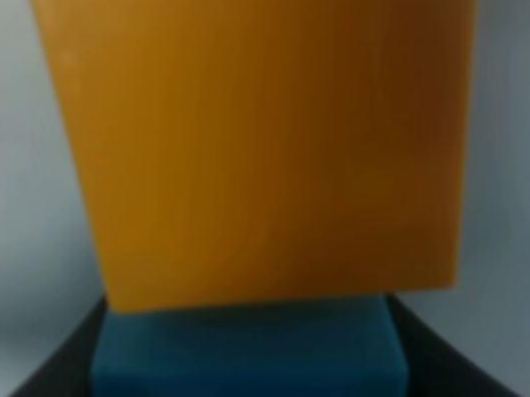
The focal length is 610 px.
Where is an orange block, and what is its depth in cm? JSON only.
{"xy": [258, 117], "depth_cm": 7.3}
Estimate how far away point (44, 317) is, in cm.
10.5
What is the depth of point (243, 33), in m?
0.068
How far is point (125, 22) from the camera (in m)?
0.068
